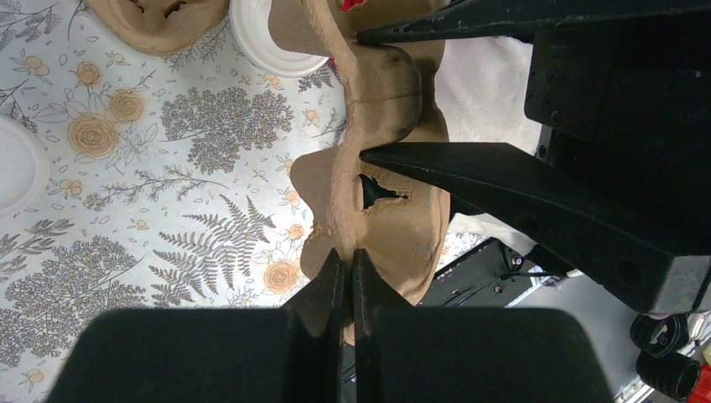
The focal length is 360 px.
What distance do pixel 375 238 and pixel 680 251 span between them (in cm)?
12.6

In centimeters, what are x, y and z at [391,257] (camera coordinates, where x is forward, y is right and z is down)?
(19.2, 1.8, 2.8)

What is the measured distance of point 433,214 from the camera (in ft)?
0.659

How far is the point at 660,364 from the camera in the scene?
739 mm

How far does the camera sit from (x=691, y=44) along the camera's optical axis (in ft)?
0.295

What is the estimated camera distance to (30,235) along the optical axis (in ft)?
1.091

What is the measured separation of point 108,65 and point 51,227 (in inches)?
6.37

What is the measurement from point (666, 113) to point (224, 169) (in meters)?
0.368

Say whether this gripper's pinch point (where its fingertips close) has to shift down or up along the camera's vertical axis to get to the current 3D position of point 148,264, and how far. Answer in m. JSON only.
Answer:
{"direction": "down", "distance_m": 0.044}

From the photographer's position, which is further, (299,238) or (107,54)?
(299,238)

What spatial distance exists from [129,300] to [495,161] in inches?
15.48

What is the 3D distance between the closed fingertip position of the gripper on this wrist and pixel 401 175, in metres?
0.058

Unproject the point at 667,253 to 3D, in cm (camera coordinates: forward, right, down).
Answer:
(8.8, 7.7, 1.2)

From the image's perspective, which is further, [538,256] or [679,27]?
[538,256]

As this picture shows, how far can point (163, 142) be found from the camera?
359 mm

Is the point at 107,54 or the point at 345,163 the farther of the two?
the point at 107,54

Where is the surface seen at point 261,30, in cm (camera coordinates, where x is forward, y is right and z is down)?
(28.5, -7.6, -13.9)

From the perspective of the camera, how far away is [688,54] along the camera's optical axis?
0.091 metres

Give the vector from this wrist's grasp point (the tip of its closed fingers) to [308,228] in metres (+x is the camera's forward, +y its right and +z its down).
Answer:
(0.285, -0.057, 0.009)

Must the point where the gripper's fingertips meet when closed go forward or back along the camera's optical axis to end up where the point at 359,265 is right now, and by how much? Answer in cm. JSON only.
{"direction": "back", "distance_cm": 3.1}

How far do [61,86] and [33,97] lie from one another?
2.4cm

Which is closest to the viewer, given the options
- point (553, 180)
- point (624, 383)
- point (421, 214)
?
point (553, 180)

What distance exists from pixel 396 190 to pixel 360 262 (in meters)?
0.076

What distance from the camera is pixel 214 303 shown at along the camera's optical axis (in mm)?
409

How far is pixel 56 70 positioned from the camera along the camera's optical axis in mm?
317

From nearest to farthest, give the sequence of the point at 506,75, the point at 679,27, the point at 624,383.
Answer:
the point at 679,27
the point at 506,75
the point at 624,383

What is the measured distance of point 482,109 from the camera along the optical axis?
1.079 feet
